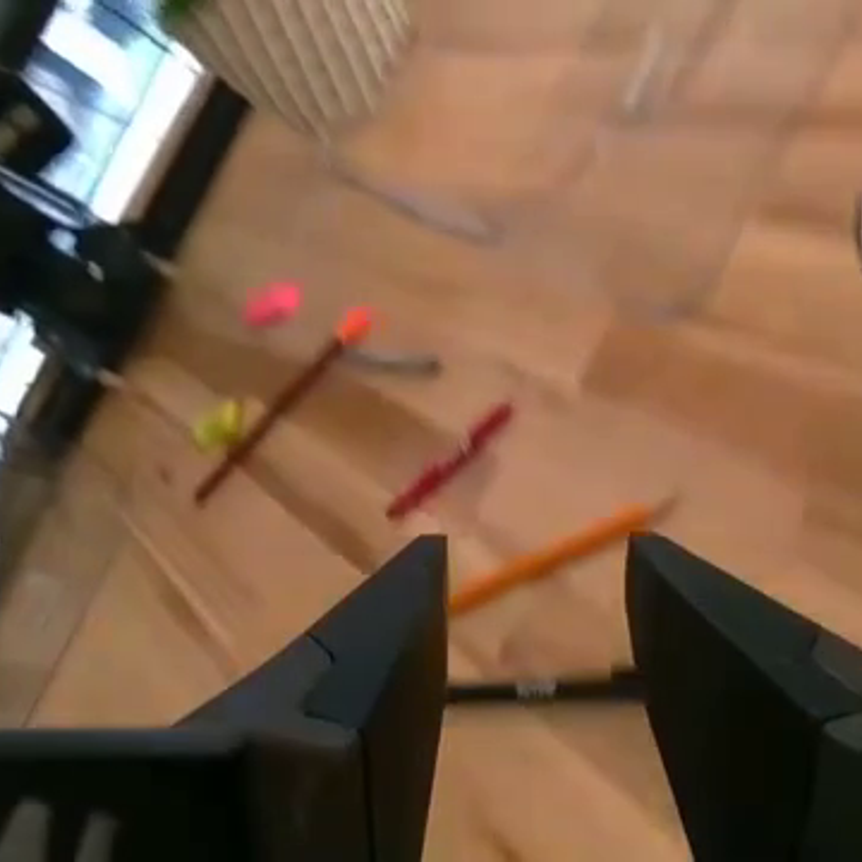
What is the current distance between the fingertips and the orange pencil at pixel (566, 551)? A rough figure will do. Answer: 23 cm.
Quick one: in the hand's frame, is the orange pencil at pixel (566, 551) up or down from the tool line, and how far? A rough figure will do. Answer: 11 cm down.
